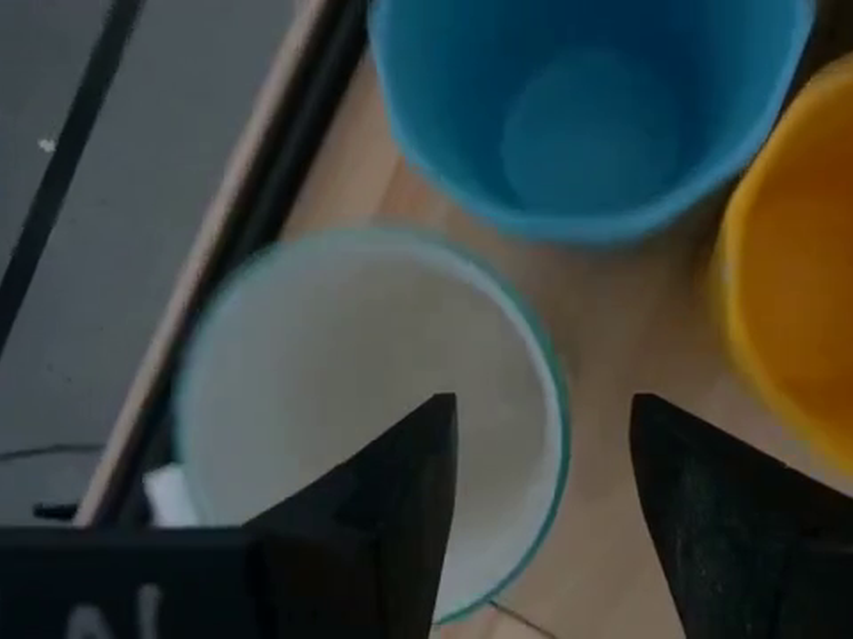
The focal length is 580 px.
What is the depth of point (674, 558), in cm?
8.8
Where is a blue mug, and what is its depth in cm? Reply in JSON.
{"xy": [581, 109], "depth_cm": 20.8}
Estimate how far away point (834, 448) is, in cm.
10.7
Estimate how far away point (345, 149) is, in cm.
27.0
